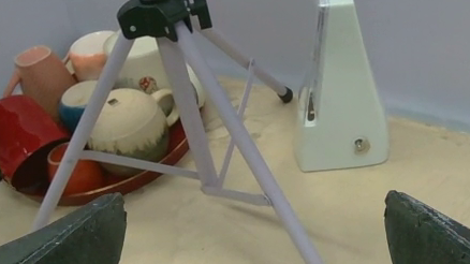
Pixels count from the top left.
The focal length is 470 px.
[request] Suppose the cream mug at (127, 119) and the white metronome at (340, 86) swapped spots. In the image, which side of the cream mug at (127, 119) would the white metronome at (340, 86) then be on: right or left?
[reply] Left.
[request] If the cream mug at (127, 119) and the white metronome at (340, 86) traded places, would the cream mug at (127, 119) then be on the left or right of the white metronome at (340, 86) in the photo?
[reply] Right.
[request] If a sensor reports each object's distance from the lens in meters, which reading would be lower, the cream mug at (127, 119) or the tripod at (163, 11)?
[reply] The tripod.
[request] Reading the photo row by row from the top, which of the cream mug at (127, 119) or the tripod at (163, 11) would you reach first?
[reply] The tripod.
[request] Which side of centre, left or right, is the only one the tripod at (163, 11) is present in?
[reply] Left.
